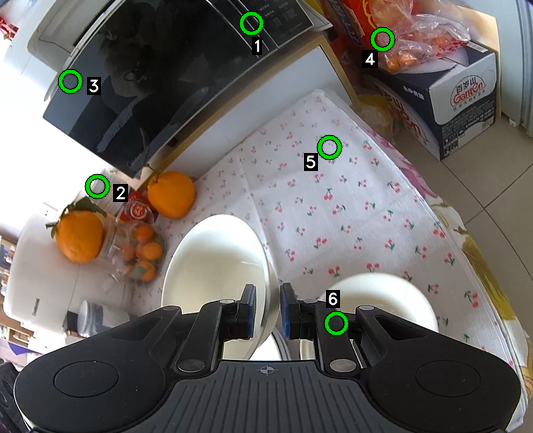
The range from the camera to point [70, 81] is 295mm.
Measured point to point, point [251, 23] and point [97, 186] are 419mm apart.
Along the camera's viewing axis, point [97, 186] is 443mm out.
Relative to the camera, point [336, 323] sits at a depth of 78mm.
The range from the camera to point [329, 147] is 370mm.
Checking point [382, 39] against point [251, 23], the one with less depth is point [251, 23].
